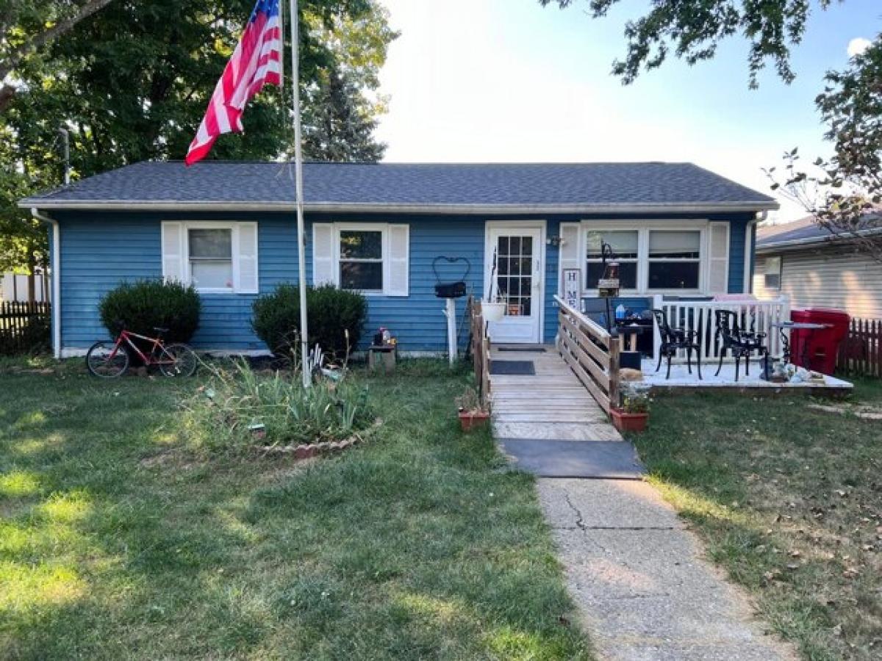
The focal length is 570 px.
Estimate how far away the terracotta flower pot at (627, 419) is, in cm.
515.6
